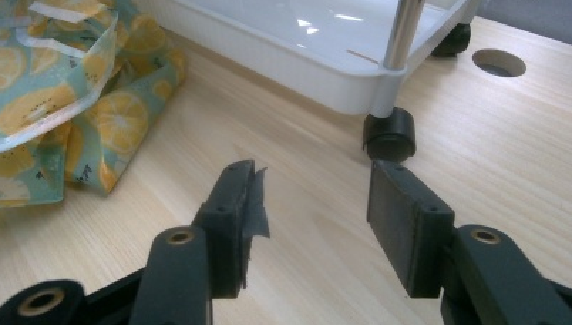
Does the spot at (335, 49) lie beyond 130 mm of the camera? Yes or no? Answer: Yes.
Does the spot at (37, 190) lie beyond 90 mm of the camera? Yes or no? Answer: Yes.
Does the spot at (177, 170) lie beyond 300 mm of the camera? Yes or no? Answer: No.
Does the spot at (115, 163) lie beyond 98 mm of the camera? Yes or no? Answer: Yes.
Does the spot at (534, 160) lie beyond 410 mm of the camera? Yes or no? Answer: No.
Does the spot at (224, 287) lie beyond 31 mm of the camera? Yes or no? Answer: Yes.
